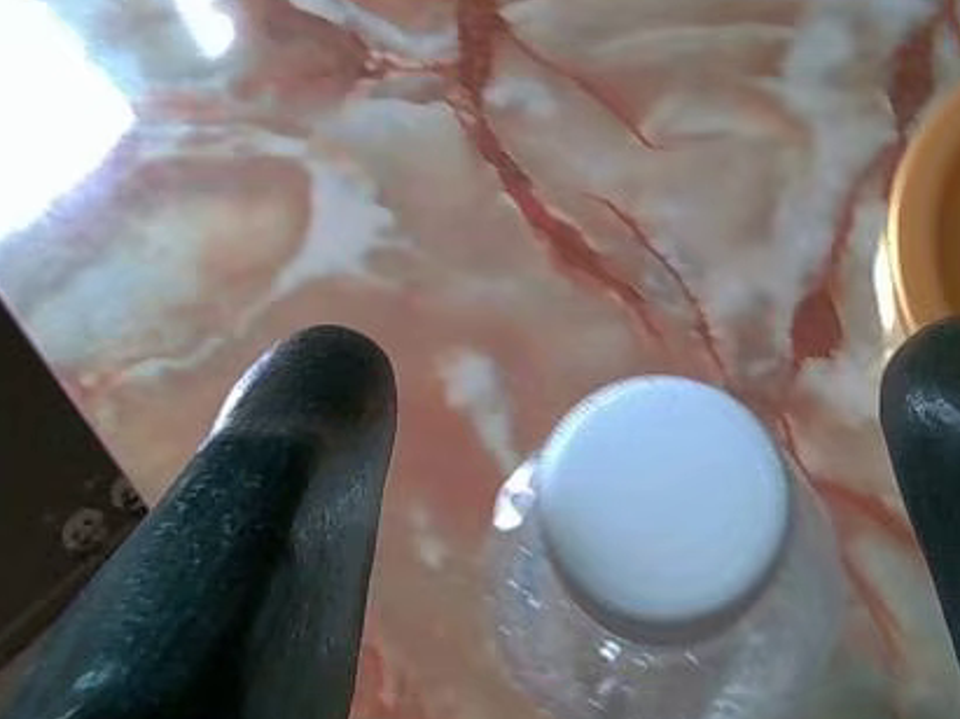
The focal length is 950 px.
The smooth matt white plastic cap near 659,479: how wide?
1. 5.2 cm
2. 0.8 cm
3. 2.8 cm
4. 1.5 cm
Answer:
3
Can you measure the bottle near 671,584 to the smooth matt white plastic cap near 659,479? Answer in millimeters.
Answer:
12 mm
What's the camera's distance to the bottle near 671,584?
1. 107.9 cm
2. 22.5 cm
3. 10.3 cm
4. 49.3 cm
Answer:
3
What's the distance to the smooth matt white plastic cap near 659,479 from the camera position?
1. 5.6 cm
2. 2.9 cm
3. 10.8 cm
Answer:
3
